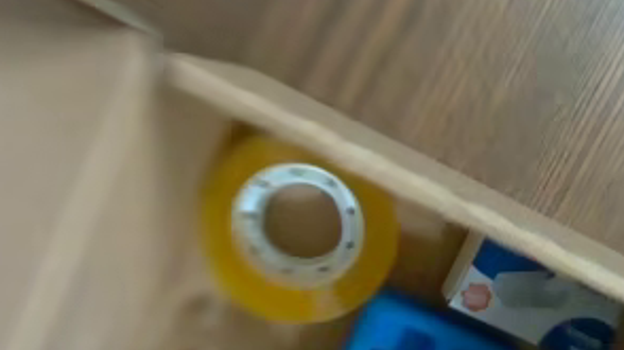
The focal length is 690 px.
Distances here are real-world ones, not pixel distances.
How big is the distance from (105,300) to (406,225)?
9.4 centimetres

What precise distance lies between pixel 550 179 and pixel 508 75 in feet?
0.116

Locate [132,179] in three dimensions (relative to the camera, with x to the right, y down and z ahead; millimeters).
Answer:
(-31, 1, 130)

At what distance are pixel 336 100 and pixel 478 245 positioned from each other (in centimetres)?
6.1

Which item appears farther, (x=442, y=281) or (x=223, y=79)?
(x=442, y=281)

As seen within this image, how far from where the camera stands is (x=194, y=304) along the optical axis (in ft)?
0.725

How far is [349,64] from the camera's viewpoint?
0.211 meters

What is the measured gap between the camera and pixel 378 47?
21.0cm

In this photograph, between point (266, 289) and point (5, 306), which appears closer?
point (5, 306)

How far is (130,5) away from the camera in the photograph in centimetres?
21.4

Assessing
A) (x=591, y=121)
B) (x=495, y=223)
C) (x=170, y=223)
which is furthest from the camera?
(x=591, y=121)

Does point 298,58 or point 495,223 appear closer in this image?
point 495,223

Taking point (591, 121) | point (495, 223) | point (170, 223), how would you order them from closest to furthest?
point (495, 223), point (170, 223), point (591, 121)

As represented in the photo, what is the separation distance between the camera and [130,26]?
115 millimetres

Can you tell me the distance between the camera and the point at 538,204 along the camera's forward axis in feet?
0.694

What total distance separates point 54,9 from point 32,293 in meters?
0.046

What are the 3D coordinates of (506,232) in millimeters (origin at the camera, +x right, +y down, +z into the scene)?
(33, 10, 113)

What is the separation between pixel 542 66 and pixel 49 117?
14.4 cm

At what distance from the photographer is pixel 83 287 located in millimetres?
132

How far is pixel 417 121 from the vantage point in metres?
0.211

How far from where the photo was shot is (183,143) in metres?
0.151

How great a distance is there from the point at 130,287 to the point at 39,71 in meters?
0.071

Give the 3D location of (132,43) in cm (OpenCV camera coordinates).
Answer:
(-2.7, -2.0, 11.5)
